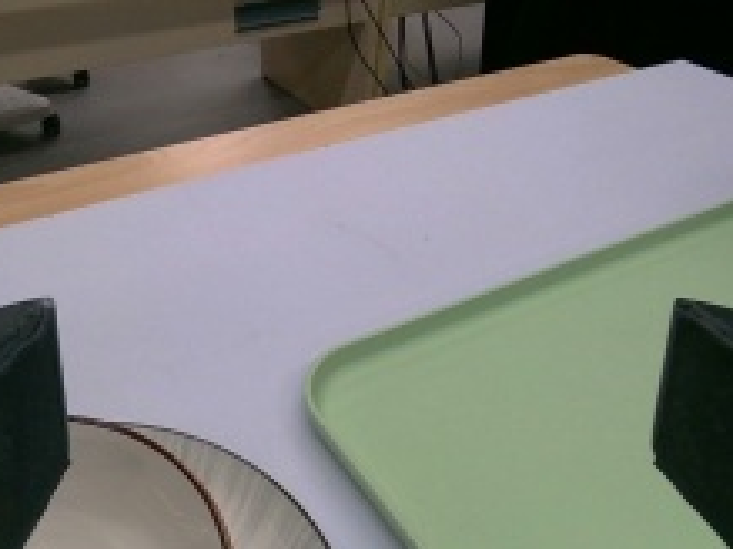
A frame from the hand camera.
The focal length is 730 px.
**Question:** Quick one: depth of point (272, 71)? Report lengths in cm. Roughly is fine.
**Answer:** 212 cm

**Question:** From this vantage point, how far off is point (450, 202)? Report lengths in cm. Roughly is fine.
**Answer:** 47 cm

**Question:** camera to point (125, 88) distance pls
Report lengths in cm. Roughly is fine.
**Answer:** 203 cm

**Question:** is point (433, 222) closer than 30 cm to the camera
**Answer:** No

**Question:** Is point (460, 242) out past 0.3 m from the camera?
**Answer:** Yes

